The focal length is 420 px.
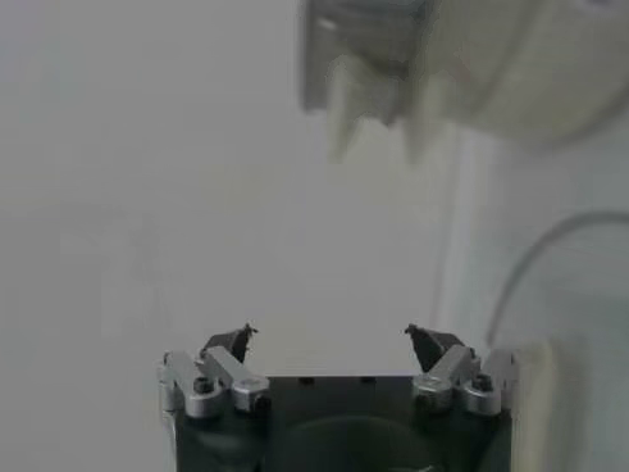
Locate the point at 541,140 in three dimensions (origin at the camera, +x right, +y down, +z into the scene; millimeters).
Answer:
(180, -76, 336)

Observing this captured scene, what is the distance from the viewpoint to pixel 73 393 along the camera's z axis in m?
0.572

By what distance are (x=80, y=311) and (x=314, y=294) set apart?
32.9 cm

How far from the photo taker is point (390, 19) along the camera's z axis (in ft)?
1.080

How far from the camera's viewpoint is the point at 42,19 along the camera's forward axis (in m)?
0.576

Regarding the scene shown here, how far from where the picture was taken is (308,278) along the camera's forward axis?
618mm

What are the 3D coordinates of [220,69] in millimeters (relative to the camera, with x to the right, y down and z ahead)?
(-135, -238, 604)

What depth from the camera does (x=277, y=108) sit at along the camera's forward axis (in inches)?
24.10

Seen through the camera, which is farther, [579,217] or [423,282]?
[423,282]

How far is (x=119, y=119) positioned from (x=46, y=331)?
30.9cm

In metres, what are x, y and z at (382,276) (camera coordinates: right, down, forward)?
(0.101, 0.060, 0.629)

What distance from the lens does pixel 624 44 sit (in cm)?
22.9

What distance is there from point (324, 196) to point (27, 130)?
423 millimetres

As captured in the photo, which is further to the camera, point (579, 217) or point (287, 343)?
point (287, 343)

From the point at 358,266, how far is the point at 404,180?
145 millimetres

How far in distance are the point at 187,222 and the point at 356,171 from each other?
256 mm

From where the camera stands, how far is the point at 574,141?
29.7 cm

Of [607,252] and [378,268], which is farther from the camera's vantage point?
[378,268]

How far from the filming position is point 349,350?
625 mm

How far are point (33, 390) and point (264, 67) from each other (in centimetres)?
55.3

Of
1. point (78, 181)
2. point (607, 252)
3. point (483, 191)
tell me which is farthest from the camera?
point (78, 181)

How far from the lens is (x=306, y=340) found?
2.027 feet

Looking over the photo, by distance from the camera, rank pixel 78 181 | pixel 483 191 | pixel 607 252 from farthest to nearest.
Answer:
pixel 78 181 → pixel 483 191 → pixel 607 252
